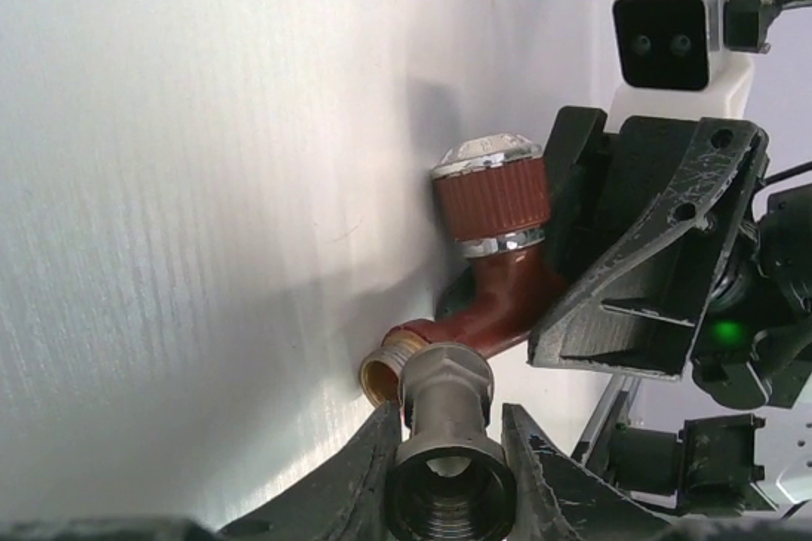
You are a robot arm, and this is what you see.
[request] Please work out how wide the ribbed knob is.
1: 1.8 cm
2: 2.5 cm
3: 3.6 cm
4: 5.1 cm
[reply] 3
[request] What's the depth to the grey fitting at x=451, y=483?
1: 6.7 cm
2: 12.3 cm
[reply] 2
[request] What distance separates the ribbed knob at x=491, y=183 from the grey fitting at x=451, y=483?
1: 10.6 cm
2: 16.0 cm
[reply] 1
